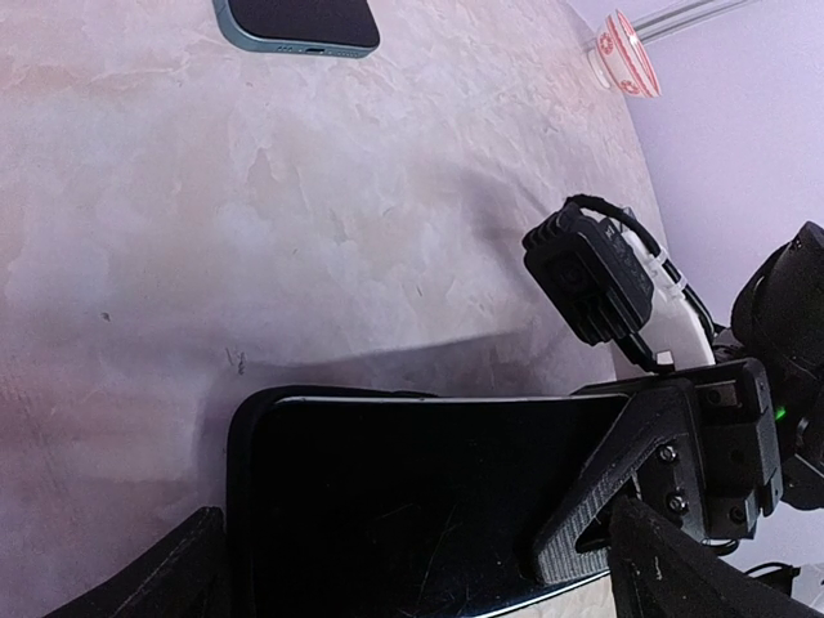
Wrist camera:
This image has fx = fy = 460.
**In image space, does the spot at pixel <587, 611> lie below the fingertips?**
yes

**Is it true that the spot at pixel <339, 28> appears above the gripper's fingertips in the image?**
yes

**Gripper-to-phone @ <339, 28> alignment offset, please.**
left by 2.9 cm / up by 11.8 cm

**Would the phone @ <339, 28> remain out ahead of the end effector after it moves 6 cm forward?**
yes

